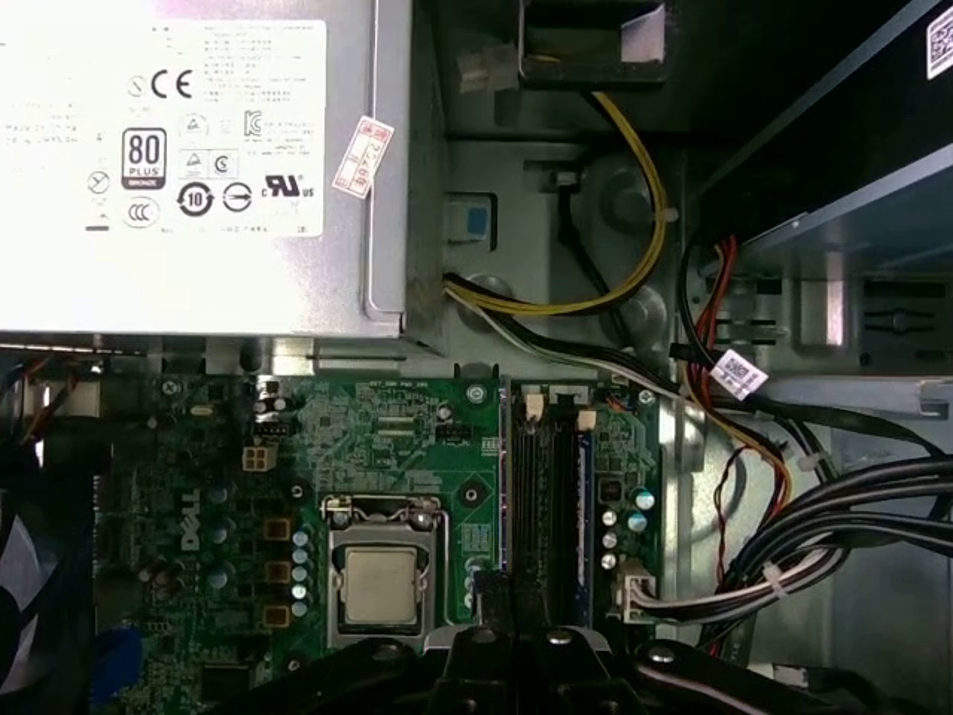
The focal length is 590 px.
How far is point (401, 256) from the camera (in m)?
0.113
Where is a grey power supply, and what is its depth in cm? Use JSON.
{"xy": [206, 155], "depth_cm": 11.3}
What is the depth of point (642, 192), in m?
0.264
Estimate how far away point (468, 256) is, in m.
0.264
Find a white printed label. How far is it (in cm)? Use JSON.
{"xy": [733, 371], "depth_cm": 17.5}
